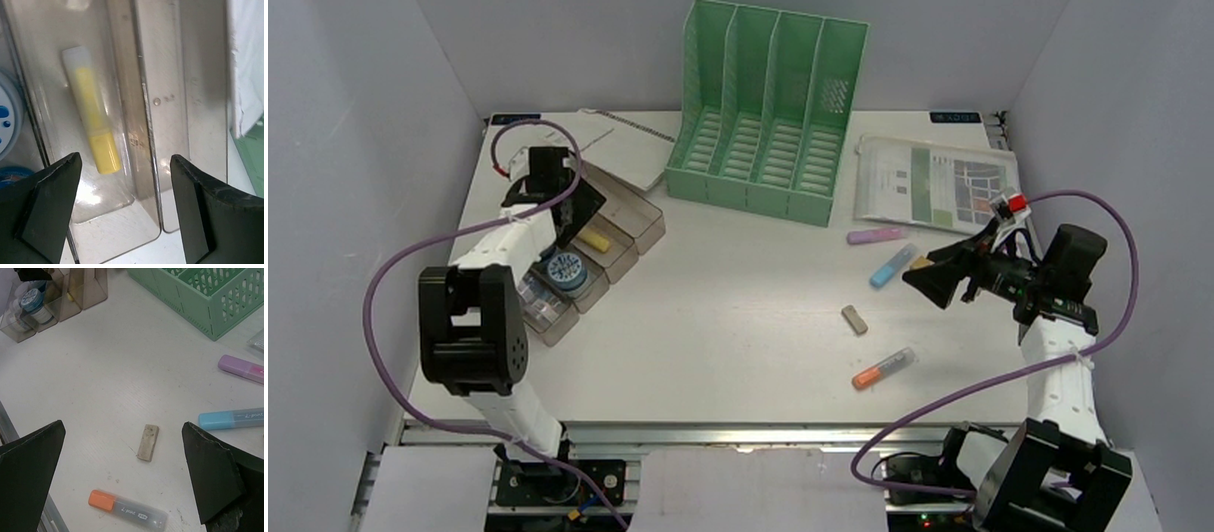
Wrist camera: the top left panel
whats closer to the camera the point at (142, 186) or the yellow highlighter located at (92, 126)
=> The yellow highlighter located at (92, 126)
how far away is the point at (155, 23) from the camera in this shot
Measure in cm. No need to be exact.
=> 21 cm
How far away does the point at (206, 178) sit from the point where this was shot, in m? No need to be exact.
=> 0.10 m
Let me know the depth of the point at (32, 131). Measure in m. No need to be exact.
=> 0.19 m
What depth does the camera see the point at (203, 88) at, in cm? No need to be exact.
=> 25 cm
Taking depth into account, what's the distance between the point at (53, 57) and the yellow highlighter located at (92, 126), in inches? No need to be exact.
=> 3 in
